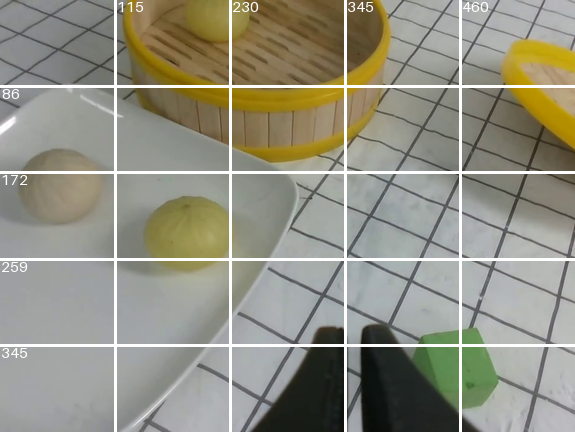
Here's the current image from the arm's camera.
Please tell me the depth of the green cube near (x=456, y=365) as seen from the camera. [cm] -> 29.6
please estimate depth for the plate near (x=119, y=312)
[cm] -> 34.7
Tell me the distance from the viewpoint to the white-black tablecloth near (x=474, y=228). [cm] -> 41.1
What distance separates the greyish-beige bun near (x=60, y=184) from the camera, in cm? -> 36.7
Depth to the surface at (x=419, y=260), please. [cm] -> 38.9
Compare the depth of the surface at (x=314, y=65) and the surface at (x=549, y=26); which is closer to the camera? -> surface at (x=314, y=65)
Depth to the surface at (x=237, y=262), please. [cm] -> 37.4
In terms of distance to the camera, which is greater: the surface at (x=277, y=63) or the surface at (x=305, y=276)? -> surface at (x=277, y=63)
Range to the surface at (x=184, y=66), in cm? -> 46.5
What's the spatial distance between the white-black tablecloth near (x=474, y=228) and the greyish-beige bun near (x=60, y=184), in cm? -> 29.6
